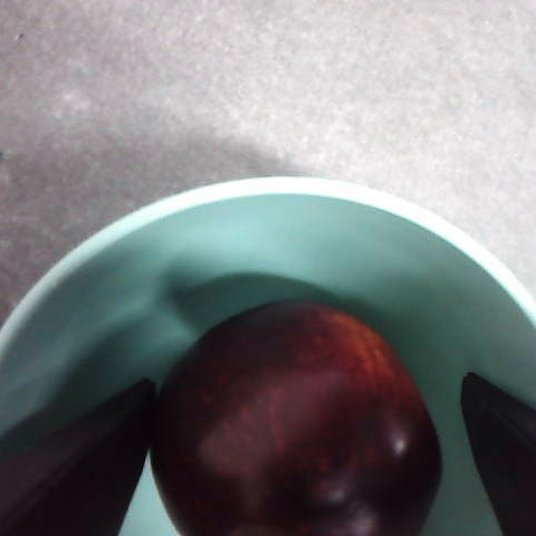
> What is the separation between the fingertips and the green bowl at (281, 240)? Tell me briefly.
The straight-line distance between the gripper tips and the green bowl at (281, 240) is 0.037m.
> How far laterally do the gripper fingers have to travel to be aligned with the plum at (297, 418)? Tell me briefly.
The left/right gap between the gripper fingers and the plum at (297, 418) measures 0.003m left.
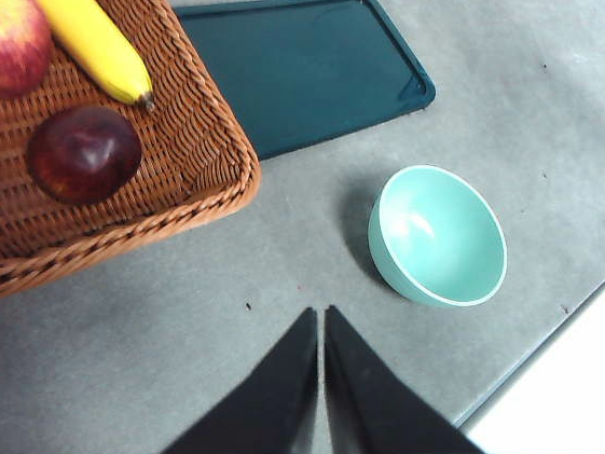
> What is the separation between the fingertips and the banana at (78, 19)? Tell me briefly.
The straight-line distance between the gripper tips and the banana at (78, 19) is 0.319m.
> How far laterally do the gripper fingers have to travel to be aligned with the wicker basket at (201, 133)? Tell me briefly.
The left/right gap between the gripper fingers and the wicker basket at (201, 133) measures 0.088m left.
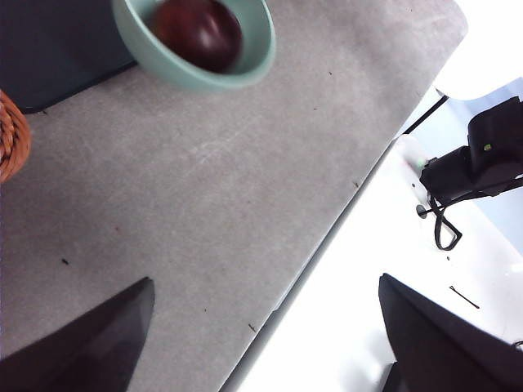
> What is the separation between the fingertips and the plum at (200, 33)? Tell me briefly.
The straight-line distance between the gripper tips and the plum at (200, 33) is 0.234m.
